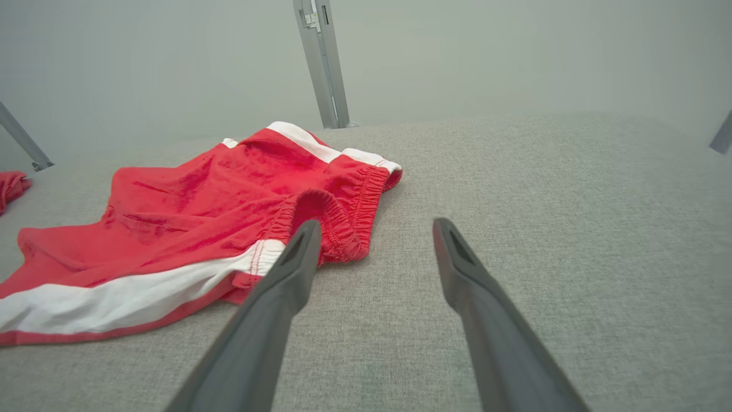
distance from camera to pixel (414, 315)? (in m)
0.170m
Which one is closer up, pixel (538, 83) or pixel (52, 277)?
pixel (52, 277)
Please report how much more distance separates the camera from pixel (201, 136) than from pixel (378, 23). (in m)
0.202m
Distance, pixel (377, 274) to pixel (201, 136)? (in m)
0.788m
